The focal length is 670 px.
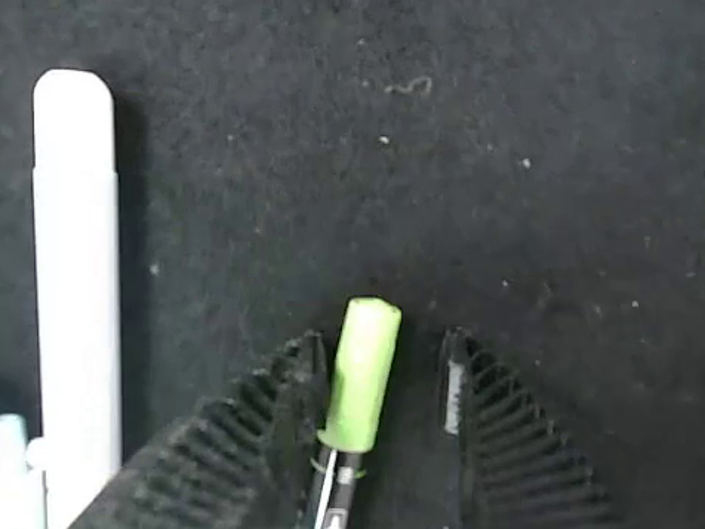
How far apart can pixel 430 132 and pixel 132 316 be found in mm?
69

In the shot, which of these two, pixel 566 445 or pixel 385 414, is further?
pixel 385 414

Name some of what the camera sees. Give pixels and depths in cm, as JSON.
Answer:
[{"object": "green-capped pen", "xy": [360, 368], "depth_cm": 12.4}]

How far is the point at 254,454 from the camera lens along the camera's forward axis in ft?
0.334

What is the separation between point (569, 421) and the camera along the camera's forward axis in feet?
0.445

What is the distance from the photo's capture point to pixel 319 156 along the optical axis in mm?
127

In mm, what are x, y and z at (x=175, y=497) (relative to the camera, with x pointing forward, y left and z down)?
(95, 25, 33)

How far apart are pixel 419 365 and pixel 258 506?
49 millimetres

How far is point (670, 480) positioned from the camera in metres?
0.137

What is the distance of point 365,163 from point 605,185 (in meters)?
0.046

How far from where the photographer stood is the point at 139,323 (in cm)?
13.3

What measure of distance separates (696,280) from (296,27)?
90 mm

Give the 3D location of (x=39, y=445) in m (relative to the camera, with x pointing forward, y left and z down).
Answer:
(0.136, 0.062, 0.036)

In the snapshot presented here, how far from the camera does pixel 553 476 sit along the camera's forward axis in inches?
3.82

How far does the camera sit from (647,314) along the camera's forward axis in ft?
0.429

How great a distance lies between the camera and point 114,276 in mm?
127
